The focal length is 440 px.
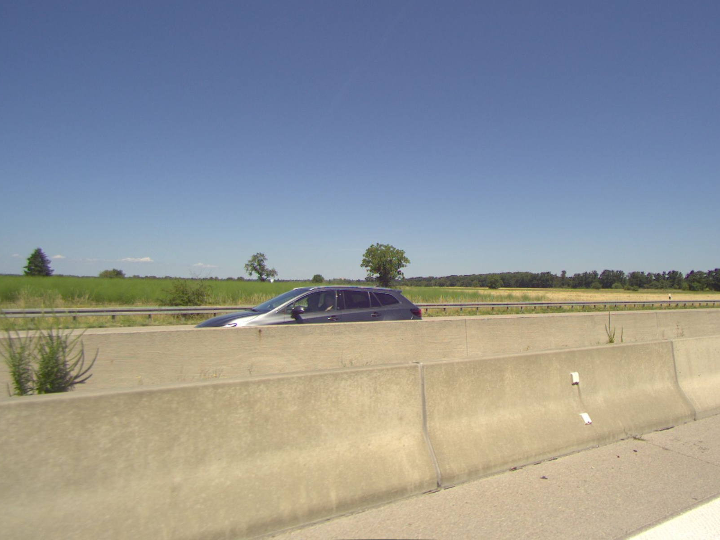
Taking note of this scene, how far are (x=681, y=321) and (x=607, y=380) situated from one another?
21.2 ft

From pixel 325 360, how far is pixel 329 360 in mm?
54

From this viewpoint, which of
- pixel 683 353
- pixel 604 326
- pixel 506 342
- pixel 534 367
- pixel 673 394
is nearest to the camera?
pixel 534 367

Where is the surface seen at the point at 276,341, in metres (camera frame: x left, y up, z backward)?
(0.94, -0.78, -5.13)

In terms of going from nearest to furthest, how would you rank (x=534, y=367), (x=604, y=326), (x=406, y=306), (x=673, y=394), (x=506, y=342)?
(x=534, y=367)
(x=673, y=394)
(x=506, y=342)
(x=604, y=326)
(x=406, y=306)

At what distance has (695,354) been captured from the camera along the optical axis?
516cm

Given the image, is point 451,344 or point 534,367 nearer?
point 534,367

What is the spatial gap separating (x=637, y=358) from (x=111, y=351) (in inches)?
214

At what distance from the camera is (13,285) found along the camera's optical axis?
2607 cm

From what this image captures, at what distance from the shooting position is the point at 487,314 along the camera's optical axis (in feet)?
21.8

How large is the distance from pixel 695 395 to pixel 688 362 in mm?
400

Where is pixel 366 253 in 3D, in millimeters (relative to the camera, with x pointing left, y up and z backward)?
(-1162, 2543, -68846)

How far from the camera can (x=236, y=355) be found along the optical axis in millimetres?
4904

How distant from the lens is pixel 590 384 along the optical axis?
425 cm

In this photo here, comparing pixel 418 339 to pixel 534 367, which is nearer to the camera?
pixel 534 367

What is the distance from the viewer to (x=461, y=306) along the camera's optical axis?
977 centimetres

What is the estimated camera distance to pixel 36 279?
103 feet

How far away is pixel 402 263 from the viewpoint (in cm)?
7158

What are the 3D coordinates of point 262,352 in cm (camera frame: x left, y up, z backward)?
(108, -89, -504)

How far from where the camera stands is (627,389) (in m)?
4.43

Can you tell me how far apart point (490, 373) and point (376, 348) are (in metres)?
2.24

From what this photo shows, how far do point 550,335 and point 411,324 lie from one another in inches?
110

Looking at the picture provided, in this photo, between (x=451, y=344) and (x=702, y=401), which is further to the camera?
(x=451, y=344)
